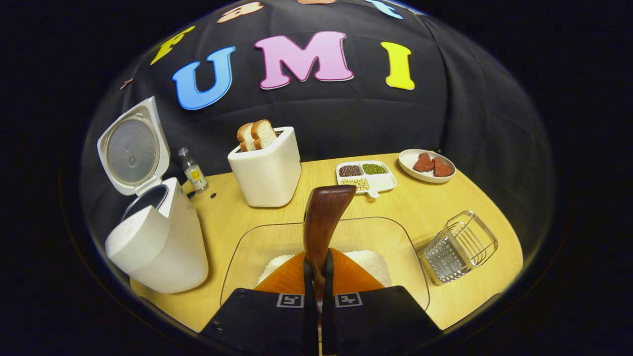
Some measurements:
Question: Does the table at pixel (x=435, y=207) appear deeper in the image than the wooden spoon at pixel (x=323, y=217)? (Y/N)
Answer: Y

Question: Tell me how far it is between pixel (x=350, y=225) and the table at pixel (x=435, y=207). (in cm)
Answer: 21.1 cm

Question: Depth reading at pixel (x=391, y=153) in cm?
Answer: 69.0 cm

